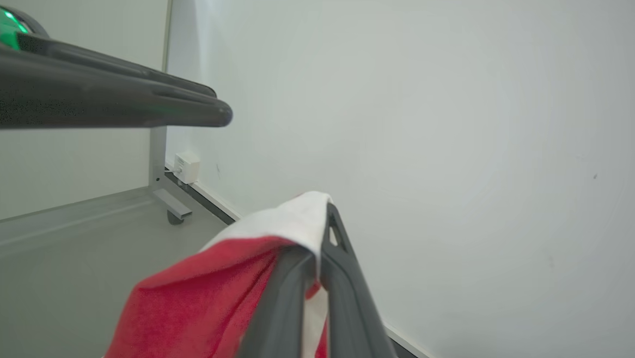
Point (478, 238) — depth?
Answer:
537 mm
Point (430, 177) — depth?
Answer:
570 mm
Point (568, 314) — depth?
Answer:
469 mm
